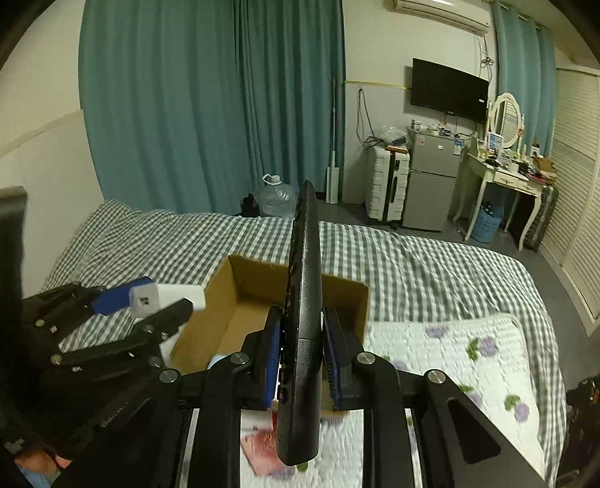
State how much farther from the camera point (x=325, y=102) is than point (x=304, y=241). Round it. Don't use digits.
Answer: One hundred sixty-nine centimetres
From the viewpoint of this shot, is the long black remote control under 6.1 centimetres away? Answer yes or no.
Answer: No
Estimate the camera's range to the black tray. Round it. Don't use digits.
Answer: Not in this picture
